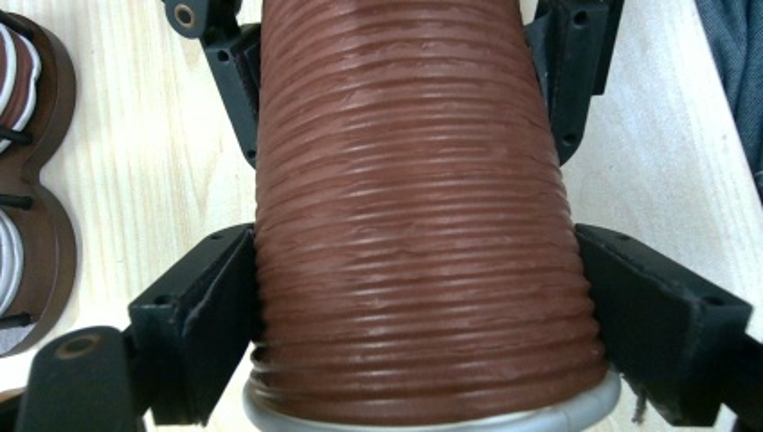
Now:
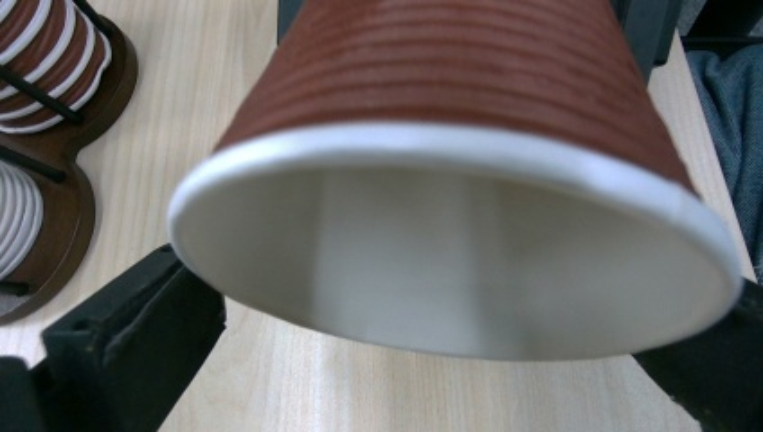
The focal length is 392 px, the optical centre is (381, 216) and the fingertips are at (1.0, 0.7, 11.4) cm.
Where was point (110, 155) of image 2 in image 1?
[72, 169]
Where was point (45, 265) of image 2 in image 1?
[40, 293]
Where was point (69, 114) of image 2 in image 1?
[15, 136]
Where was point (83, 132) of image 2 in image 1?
[37, 151]
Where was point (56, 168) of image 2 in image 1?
[20, 195]
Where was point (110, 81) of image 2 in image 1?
[47, 90]
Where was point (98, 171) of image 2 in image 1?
[64, 189]
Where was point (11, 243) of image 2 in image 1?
[0, 279]
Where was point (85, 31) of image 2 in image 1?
[2, 41]
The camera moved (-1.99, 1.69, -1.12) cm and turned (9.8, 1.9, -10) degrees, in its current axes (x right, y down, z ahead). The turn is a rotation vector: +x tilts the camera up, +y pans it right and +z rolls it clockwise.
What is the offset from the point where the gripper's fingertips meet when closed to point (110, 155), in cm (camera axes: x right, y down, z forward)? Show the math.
Same point in image 1: (72, 169)
Lens distortion: small
Without the rotation = (72, 169) rotated by (-9.8, -1.9, 10) degrees = (63, 181)
Parallax in x = 63 - 110 = -47 px
Pixels from centre = 63 - 381 = -318 px
Depth = (focal length * move right - pixels from centre * move ahead) / parallax = (392 * (-1.99) - (-318) * (-1.12)) / (-47) = (-780.08 - 356.16) / (-47) = -1136.24 / (-47) = 24.2 cm
Right of the camera ≈ -16.9 cm
Down from the camera ≈ -3.8 cm
Offset = (right, down, depth) - fingertips = (-16.9, -3.8, 24.2) - (1.0, 0.7, 11.4) = (-17.9, -4.5, 12.8) cm
Between the fingers? no
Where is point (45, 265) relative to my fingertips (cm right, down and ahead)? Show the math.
Same point in image 1: (40, 293)
Lens distortion: small
Without the rotation = (40, 293) rotated by (-9.8, -1.9, 10) degrees = (-12, 302)
Parallax in x = -12 - 45 = -57 px
Pixels from centre = -12 - 381 = -393 px
Depth = (focal length * move right - pixels from centre * move ahead) / parallax = (392 * (-1.99) - (-393) * (-1.12)) / (-57) = (-780.08 - 440.16) / (-57) = -1220.24 / (-57) = 21.4 cm
Right of the camera ≈ -18.6 cm
Down from the camera ≈ 2.7 cm
Offset = (right, down, depth) - fingertips = (-18.6, 2.7, 21.4) - (1.0, 0.7, 11.4) = (-19.6, 2.0, 10.0) cm
Between the fingers? no
